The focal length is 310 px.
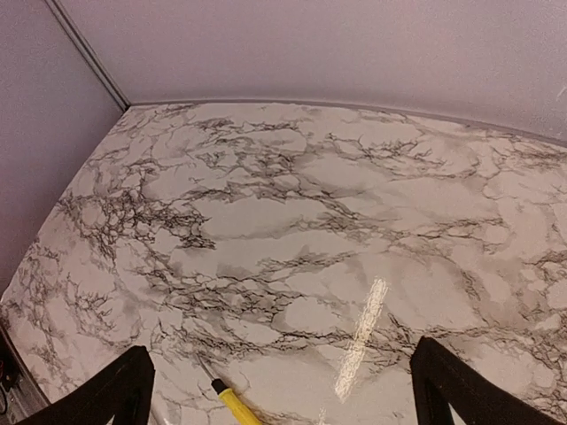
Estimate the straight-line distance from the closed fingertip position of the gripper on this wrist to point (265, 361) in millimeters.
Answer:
265

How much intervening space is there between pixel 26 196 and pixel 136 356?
841 millimetres

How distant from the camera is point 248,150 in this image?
0.54 meters

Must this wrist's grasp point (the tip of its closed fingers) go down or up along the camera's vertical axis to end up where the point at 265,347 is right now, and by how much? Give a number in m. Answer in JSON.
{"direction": "down", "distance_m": 0.111}

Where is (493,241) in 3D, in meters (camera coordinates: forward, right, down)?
(0.319, 0.274, 0.039)

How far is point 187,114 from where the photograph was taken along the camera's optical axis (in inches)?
26.46

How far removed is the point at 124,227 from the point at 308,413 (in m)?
0.44

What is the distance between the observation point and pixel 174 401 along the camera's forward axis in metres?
0.32

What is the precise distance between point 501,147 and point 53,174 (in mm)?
1036

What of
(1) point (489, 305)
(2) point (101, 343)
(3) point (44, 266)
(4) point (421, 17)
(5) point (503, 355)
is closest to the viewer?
(5) point (503, 355)

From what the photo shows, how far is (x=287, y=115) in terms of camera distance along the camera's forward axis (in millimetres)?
559

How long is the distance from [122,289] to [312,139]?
40.2cm

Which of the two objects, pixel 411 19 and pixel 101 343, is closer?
pixel 411 19

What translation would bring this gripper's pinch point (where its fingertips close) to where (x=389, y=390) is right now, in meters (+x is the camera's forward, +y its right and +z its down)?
(0.177, 0.117, 0.139)

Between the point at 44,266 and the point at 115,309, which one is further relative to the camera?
the point at 44,266

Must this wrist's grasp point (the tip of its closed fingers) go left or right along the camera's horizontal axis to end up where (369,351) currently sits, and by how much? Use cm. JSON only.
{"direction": "right", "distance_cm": 10.0}

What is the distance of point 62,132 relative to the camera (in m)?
0.71

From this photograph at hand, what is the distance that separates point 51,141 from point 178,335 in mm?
687

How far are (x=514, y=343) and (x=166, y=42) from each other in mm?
817

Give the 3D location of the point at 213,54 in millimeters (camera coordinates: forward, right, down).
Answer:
(576, -132, -327)

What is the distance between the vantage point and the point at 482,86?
38.2 centimetres

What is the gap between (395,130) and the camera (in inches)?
18.25

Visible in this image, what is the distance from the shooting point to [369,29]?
40.3 cm

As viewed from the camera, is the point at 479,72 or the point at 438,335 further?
the point at 479,72

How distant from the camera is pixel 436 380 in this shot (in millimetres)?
76

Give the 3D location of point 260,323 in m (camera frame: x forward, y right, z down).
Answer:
(0.355, -0.020, 0.138)

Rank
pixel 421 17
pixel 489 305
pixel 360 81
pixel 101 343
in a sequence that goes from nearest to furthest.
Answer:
pixel 489 305
pixel 421 17
pixel 101 343
pixel 360 81
